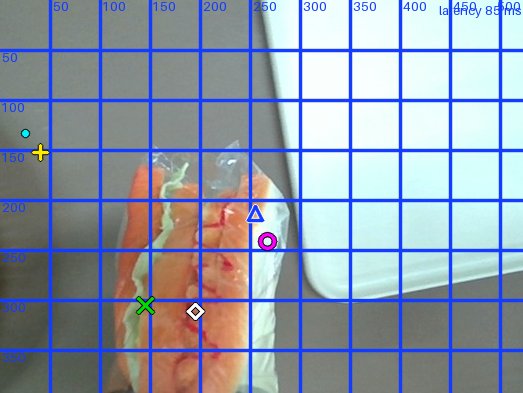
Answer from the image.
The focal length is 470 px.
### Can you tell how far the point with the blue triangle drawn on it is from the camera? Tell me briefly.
15.4 centimeters from the camera.

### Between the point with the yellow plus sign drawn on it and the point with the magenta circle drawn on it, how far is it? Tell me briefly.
Close to 25.8 centimeters.

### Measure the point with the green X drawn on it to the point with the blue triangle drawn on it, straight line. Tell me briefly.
Around 4.9 centimeters.

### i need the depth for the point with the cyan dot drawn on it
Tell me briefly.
Maybe 34.1 centimeters.

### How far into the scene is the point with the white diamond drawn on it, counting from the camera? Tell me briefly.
Estimated at 11.9 centimeters.

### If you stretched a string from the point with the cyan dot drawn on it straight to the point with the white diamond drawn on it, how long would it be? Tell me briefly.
Estimated: 28.5 centimeters.

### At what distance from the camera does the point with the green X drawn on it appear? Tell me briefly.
Looks like 12.3 centimeters.

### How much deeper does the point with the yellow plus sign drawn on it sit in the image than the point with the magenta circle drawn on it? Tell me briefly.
By about 18.9 centimeters.

